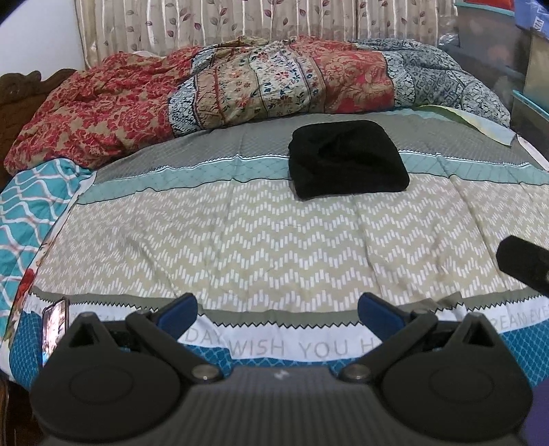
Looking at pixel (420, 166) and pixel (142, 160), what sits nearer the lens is pixel (420, 166).
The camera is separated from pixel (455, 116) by 59.0 cm.
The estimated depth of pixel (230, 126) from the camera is 63.5 cm.
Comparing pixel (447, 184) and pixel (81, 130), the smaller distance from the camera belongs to pixel (447, 184).
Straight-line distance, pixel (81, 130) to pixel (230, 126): 50.1 cm.
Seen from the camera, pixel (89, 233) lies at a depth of 42.0 cm.
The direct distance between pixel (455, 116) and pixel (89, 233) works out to 101.7 cm.
